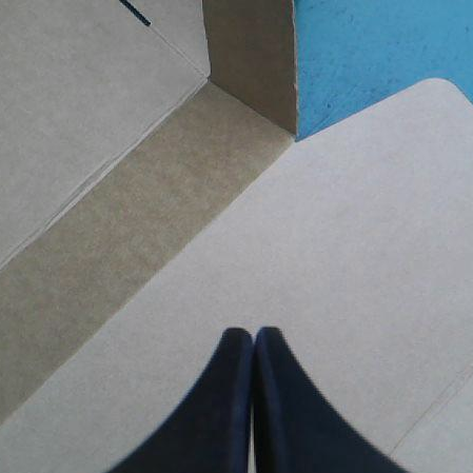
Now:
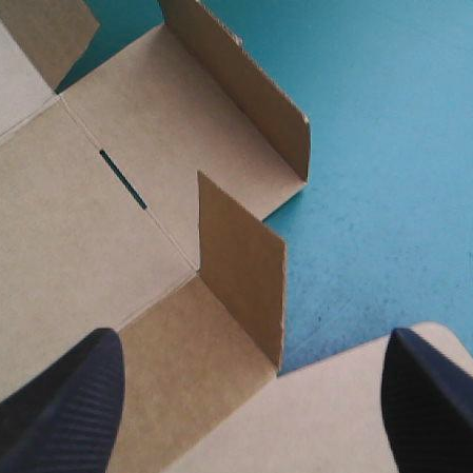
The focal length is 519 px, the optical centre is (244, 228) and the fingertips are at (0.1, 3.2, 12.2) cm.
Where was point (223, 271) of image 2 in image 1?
[233, 61]
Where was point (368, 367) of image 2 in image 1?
[378, 122]
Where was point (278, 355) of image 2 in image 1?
[295, 120]
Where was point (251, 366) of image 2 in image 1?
[270, 138]
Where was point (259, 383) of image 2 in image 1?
[280, 150]
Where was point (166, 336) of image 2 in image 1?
[188, 134]
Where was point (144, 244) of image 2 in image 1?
[154, 59]
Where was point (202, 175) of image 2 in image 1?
out of view
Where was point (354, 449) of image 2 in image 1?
[371, 193]
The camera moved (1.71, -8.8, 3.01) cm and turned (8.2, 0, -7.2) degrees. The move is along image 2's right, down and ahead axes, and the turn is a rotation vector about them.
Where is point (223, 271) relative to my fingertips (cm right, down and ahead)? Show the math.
In image 1: (233, 61)
Lens distortion: small
With the camera's turn undone = (233, 61) rotated by (-8.2, 0, 7.2) degrees = (249, 140)
Disparity in y = 140 - 271 = -131 px
Pixels from centre = 140 - 228 = -88 px
Depth = (focal length * move down - pixels from centre * move ahead) / disparity = (519 * (-8.8) - (-88) * 3.01) / (-131) = (-4567.2 - (-264.88)) / (-131) = -4302.32 / (-131) = 32.8 cm
Right of the camera = (x - centre x) * depth / focal length = (223 - 244) * 32.8 / 519 = -1.3 cm
Down from the camera = (y - centre y) * depth / focal length = (271 - 228) * 32.8 / 519 = 2.7 cm
From the fingertips = (right, down, depth) - fingertips = (-1.3, 2.7, 32.8) - (0.1, 3.2, 12.2) = (-1.4, -0.5, 20.6) cm
Between the fingers? no
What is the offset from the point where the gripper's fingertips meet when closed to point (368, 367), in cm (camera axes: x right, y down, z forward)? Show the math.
In image 1: (378, 122)
Lens distortion: small
With the camera's turn undone = (378, 122) rotated by (-8.2, 0, 7.2) degrees = (383, 215)
Disparity in y = 215 - 367 = -152 px
Pixels from centre = 215 - 228 = -13 px
Depth = (focal length * move down - pixels from centre * move ahead) / disparity = (519 * (-8.8) - (-13) * 3.01) / (-152) = (-4567.2 - (-39.13)) / (-152) = -4528.07 / (-152) = 29.8 cm
Right of the camera = (x - centre x) * depth / focal length = (368 - 244) * 29.8 / 519 = 7.1 cm
Down from the camera = (y - centre y) * depth / focal length = (367 - 228) * 29.8 / 519 = 8.0 cm
From the fingertips = (right, down, depth) - fingertips = (7.1, 8.0, 29.8) - (0.1, 3.2, 12.2) = (7.0, 4.8, 17.6) cm
Between the fingers? no
